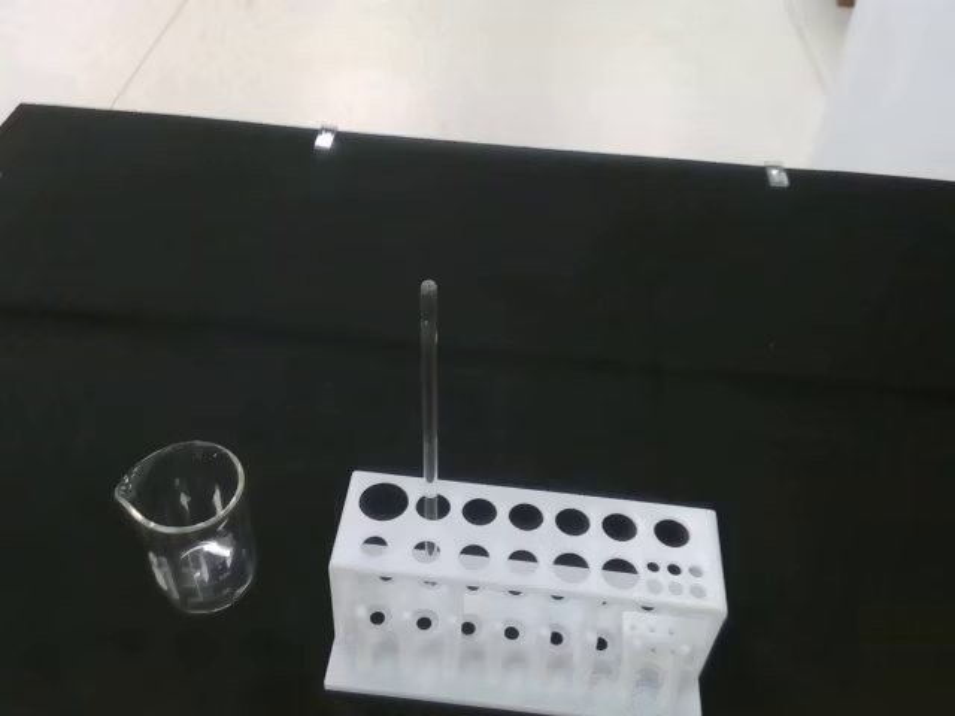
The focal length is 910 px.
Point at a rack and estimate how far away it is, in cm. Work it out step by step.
Pixel: (521, 598)
Opposite edges: (329, 577), (723, 620)
Span in the image = sqrt((723 - 329)**2 + (620 - 577)**2) = 396 px
Real span ~ 22.6 cm
Distance from the camera = focal length * real span / span in the image = 910 * 22.6 / 396 = 51.9 cm
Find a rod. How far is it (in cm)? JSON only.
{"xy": [430, 391], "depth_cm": 50.9}
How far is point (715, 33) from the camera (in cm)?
273.3
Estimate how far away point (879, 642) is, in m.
0.610
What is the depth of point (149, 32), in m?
2.504
